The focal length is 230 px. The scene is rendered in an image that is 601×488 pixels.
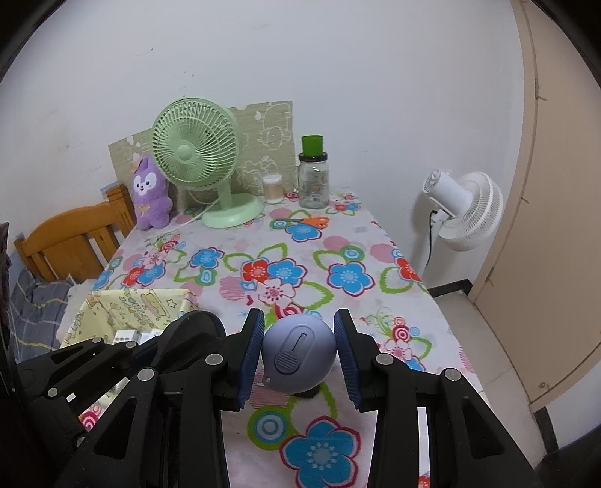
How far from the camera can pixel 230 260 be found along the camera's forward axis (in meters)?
0.445

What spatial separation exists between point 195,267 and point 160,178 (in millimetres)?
319

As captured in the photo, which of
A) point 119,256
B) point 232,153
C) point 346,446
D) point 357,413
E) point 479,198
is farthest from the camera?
point 479,198

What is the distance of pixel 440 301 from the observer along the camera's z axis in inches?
46.38

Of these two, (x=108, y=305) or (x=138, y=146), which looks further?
(x=138, y=146)

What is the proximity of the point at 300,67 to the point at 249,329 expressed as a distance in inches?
26.11

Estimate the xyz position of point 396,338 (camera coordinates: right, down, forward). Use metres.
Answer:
(0.136, 0.112, 0.286)

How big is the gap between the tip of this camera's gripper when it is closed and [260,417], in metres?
0.175

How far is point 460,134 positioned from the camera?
613 millimetres

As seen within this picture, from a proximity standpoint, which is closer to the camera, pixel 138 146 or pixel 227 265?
pixel 227 265

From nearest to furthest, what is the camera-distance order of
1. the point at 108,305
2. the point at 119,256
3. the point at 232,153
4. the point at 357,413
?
the point at 357,413, the point at 108,305, the point at 232,153, the point at 119,256

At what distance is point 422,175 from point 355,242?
19.36 inches

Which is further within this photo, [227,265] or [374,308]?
[227,265]

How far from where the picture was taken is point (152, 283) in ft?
1.322

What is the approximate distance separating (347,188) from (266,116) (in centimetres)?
33.2

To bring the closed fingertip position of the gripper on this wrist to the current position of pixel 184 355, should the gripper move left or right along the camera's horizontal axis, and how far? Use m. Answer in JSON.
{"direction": "left", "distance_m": 0.063}

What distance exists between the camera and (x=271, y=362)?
0.107 metres

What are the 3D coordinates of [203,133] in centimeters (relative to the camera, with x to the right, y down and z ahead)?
(-18.2, -23.5, 36.8)

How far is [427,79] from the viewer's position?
0.490 metres

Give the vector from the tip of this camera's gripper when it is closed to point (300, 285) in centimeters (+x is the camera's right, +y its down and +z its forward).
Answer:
(0.2, 1.0, 25.3)

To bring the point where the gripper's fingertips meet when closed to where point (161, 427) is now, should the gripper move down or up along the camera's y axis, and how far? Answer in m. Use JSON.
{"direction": "down", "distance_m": 0.021}

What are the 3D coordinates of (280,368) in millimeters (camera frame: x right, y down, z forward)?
(-9, 55, 105)

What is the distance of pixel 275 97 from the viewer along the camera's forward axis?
523 millimetres

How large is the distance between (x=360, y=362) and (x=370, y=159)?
2.355 feet

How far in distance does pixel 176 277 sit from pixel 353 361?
0.423 m

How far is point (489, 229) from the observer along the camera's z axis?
0.503m

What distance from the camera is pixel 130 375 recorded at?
0.293ft
